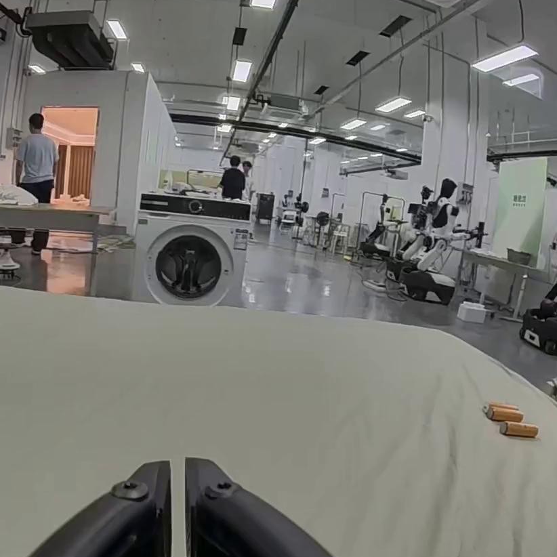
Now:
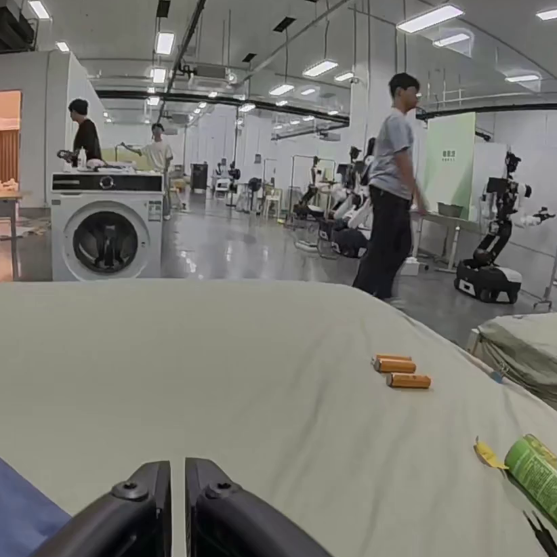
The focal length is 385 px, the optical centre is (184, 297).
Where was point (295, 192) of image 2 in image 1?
[363, 229]
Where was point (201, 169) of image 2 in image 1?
[268, 199]
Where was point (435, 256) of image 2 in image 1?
[500, 304]
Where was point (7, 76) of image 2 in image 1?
[84, 93]
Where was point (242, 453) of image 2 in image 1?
[398, 495]
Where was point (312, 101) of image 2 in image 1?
[381, 138]
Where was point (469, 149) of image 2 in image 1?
[540, 195]
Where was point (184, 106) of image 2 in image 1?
[254, 135]
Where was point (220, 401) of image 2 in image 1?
[364, 442]
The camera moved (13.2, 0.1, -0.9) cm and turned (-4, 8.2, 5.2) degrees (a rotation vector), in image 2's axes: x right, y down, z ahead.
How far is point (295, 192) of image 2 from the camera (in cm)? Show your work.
Same point in image 1: (363, 229)
Lens distortion: too large to triangulate
Depth by eye ≈ 733.1 cm
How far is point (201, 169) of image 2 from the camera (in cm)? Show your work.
Same point in image 1: (268, 199)
Lens distortion: small
Corrected for the turn = (268, 199) rotated by (4, -8.2, -5.2) degrees = (202, 167)
Parallax in y = 167 − 169 = -2 px, too small to triangulate
Depth by eye ≈ 756.7 cm
